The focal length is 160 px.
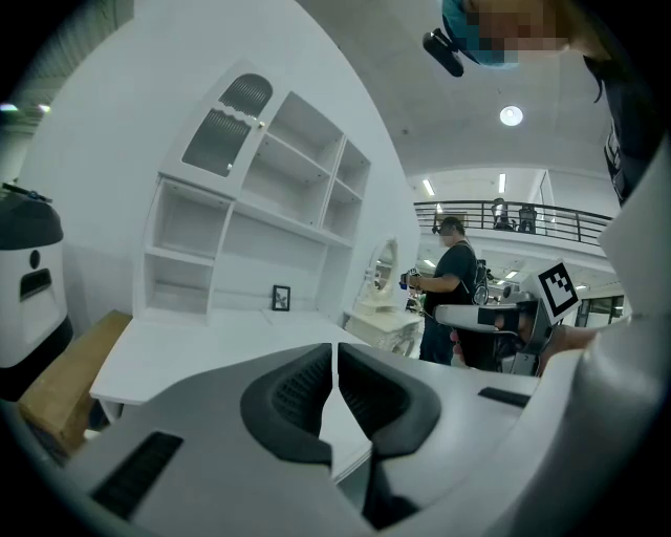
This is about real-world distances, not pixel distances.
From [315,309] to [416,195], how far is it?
5.995m

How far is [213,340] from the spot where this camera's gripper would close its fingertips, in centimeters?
61.0

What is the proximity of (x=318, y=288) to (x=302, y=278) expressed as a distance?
0.545ft

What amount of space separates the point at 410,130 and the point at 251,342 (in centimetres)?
643.4

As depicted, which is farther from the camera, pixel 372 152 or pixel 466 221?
pixel 466 221

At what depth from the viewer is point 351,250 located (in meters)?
1.041

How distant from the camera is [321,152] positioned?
96.3cm

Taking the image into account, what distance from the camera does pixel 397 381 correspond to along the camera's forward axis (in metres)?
0.060

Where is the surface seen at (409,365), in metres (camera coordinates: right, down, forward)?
(0.040, 0.053, 0.073)

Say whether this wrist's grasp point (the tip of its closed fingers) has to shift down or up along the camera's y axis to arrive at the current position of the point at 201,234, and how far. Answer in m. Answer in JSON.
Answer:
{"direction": "up", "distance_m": 0.212}

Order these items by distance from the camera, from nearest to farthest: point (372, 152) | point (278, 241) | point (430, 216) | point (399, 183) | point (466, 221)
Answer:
point (278, 241)
point (372, 152)
point (399, 183)
point (466, 221)
point (430, 216)

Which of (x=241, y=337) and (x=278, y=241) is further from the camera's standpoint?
(x=278, y=241)

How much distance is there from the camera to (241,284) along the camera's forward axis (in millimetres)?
831

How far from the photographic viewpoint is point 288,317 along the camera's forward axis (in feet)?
3.004

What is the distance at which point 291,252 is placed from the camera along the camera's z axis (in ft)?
3.359

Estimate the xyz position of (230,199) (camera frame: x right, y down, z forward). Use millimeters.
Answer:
(-405, -259, 523)

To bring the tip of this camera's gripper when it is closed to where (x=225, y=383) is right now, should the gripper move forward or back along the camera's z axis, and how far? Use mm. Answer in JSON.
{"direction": "back", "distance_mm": 57}

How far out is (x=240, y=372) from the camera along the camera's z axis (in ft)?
0.208

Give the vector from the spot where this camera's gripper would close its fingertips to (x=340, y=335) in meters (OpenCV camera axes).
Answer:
(0.022, 0.337, 0.752)

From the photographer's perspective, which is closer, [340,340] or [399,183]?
[340,340]

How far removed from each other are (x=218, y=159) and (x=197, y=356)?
26.71 inches

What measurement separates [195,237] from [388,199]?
1827 millimetres

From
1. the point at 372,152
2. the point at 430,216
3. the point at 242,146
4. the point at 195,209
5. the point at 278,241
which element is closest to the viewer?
the point at 242,146

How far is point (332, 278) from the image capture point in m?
1.117

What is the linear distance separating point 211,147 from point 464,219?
5873 millimetres

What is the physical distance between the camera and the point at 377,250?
5.484 feet

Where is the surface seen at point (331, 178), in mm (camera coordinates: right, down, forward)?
(-18, -496, 829)
